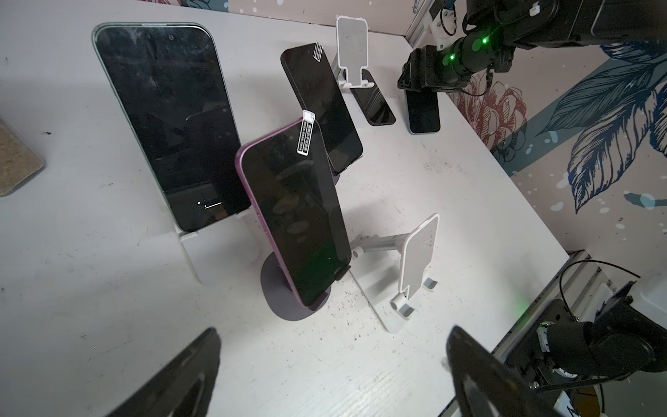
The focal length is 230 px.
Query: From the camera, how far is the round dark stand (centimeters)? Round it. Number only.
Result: 27
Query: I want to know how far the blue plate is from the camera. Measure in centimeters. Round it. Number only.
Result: blue plate not found
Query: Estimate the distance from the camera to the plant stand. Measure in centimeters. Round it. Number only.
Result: no plant stand in view
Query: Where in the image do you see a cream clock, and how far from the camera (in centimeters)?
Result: not in view
